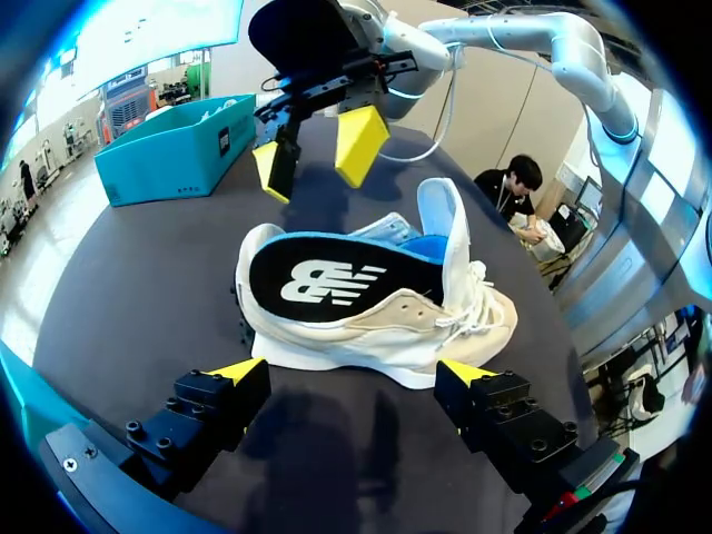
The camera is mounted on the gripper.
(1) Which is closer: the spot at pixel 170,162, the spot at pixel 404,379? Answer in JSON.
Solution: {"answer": "spot at pixel 404,379"}
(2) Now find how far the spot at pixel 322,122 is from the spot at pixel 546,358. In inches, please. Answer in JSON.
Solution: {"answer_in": 36}
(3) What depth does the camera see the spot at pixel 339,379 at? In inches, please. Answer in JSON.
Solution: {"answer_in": 8}
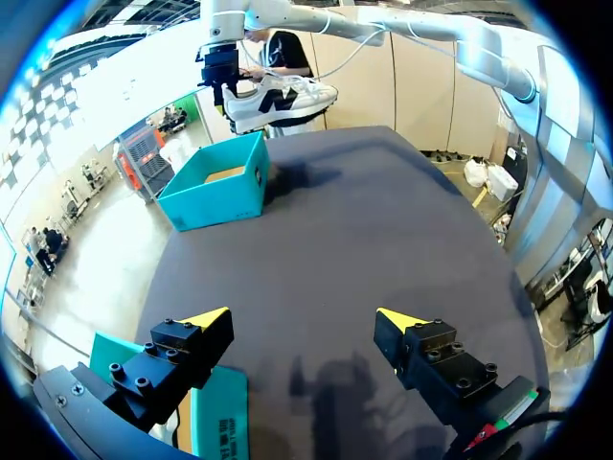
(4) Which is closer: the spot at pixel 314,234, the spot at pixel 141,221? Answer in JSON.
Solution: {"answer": "spot at pixel 314,234"}
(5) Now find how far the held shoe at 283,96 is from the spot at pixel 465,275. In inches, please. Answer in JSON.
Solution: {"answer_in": 23}
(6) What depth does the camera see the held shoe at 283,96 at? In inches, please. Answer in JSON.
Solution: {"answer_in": 15}
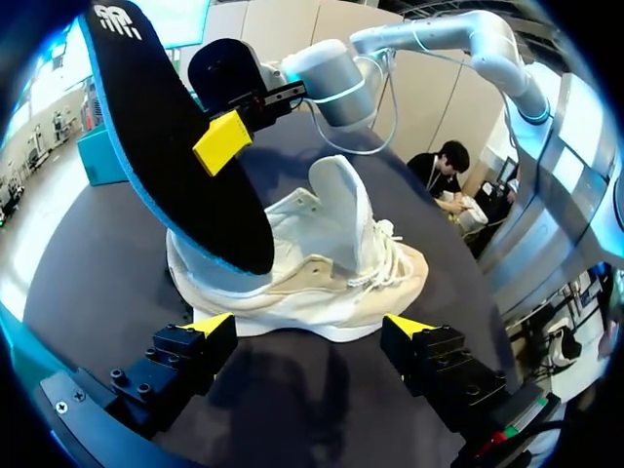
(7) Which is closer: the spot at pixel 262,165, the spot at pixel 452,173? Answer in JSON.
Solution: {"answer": "spot at pixel 262,165"}
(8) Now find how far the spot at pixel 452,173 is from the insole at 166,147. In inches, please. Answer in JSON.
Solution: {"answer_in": 57}
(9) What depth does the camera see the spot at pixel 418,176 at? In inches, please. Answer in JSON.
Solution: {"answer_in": 53}
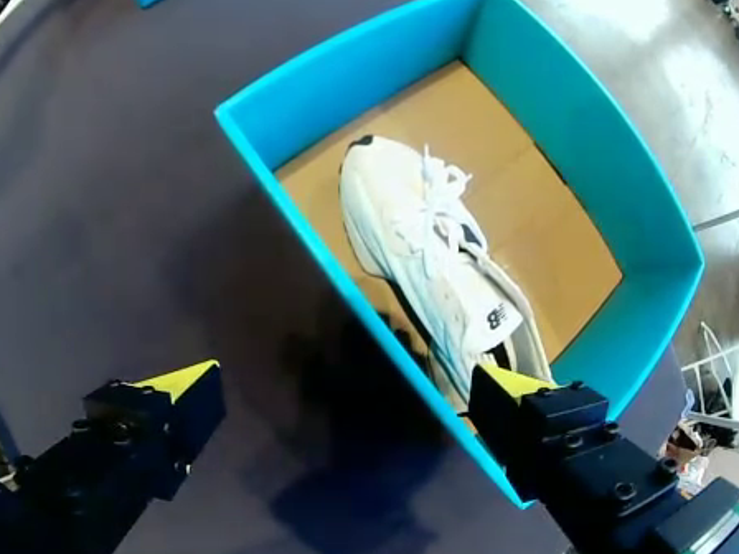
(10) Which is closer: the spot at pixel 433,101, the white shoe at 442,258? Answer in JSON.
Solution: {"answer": "white shoe at 442,258"}
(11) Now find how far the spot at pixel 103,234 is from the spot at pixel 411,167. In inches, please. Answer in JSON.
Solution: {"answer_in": 14}
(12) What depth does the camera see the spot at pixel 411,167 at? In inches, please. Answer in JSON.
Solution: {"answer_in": 11}
